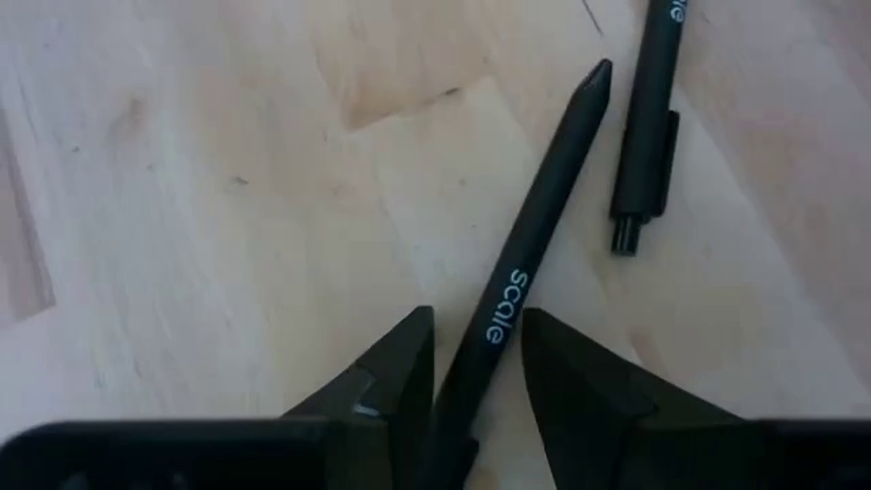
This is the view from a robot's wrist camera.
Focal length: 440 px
the black pencil at (536, 238) depth (from camera) = 10.0 centimeters.
claw alignment to the black pencil at (536, 238) = 1.2 centimeters right and 2.4 centimeters up.
